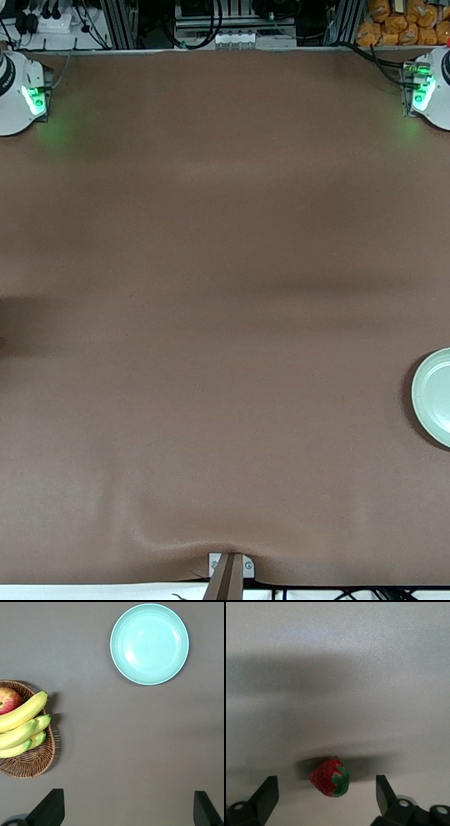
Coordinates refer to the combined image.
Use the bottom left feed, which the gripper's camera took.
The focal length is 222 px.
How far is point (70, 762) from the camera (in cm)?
64.6
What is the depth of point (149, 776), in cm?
64.9
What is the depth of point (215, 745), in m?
0.627
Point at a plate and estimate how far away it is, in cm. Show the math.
Position in the image: (149, 644)
Edge pixels: (121, 615), (177, 672)
Size in the image = √((177 − 121)² + (672 − 615)²) = 80 px
Real size ≈ 19.9 cm
Depth = focal length × real size ÷ size in the image = 222 × 19.9 ÷ 80 = 55.2 cm
